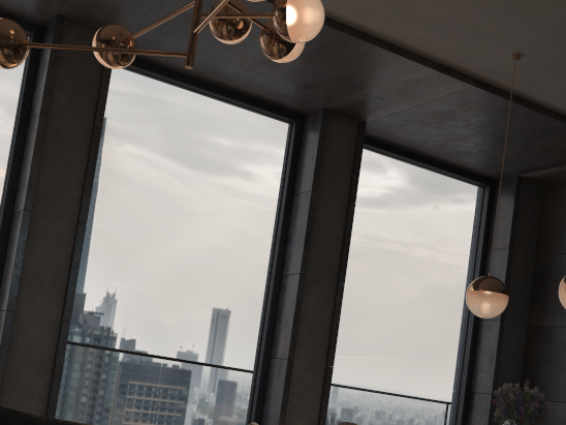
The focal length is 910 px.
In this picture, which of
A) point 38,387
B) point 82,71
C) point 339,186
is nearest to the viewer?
point 38,387

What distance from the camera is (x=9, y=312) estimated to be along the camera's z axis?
536 centimetres

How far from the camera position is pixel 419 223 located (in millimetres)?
7320

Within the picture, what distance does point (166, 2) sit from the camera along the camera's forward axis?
533 cm

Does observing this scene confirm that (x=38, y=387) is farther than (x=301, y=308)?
No

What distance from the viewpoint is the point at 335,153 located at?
6.66 m

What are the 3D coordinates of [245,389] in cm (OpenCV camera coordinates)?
(-27, 125, 638)

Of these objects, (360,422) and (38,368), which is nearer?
(38,368)

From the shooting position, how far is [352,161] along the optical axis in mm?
6733

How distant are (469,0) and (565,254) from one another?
3.11 metres

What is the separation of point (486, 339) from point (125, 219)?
3124mm

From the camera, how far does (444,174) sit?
24.6ft

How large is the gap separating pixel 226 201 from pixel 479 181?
7.69 feet

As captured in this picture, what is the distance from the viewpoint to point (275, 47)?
3874 millimetres

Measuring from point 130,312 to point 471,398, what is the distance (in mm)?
2978

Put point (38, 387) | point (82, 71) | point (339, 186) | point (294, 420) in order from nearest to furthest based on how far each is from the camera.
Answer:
1. point (38, 387)
2. point (82, 71)
3. point (294, 420)
4. point (339, 186)

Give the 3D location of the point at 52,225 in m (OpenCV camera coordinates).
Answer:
(-1.38, 0.09, 5.58)

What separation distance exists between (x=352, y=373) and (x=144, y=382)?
1.67 metres

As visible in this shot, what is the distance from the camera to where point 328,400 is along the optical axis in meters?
6.71

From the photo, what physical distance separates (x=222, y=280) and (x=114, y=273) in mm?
783

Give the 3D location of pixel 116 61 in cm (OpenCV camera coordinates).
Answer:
(-72, -64, 409)

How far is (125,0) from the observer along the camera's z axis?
17.7 feet
